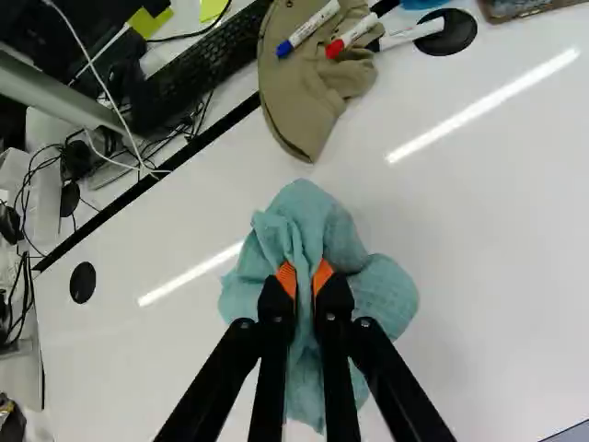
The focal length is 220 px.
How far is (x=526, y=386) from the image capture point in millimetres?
233

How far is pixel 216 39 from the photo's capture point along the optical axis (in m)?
0.429

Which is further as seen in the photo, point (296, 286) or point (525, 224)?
point (525, 224)

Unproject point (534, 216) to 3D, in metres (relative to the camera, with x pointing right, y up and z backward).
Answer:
(0.280, 0.015, -0.258)

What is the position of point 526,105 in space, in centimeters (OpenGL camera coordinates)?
(29.7, 16.4, -28.0)

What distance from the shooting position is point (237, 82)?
431 millimetres

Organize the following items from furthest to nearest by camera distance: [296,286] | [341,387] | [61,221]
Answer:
[61,221] > [296,286] > [341,387]

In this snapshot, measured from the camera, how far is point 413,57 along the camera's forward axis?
13.31 inches

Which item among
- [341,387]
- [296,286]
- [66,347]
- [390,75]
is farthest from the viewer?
[66,347]

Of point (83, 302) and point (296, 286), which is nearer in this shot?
point (296, 286)

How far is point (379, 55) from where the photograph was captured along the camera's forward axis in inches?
14.00

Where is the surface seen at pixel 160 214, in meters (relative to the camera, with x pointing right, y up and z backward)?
(-0.285, 0.031, -0.442)

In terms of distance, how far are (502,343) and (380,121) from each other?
33.1cm

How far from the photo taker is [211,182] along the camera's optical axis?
1.371 feet

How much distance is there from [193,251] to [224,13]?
519 mm

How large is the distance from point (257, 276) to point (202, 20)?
0.637m

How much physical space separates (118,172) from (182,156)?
159 millimetres

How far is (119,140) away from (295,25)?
405 millimetres

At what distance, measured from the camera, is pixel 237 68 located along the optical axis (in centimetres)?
43.0

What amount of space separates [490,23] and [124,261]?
75.8 centimetres

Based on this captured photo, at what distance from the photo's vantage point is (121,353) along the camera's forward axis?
1.349 feet

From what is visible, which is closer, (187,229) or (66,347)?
(187,229)

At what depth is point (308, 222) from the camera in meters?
0.151
